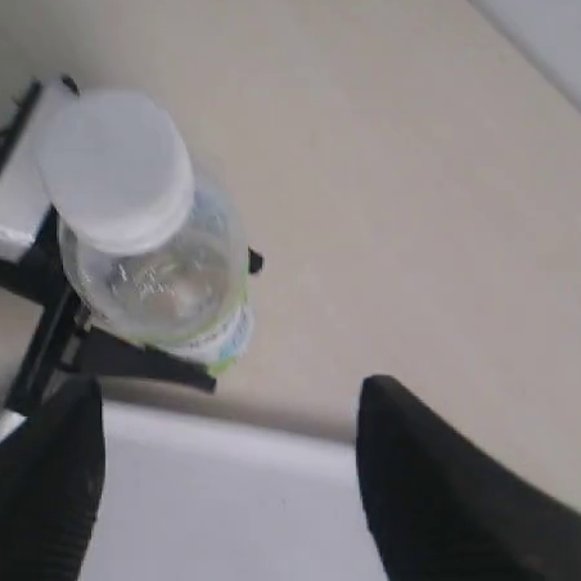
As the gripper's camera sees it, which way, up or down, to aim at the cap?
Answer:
up
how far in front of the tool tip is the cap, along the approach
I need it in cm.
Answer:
5.9
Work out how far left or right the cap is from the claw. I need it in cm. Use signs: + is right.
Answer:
-2.9
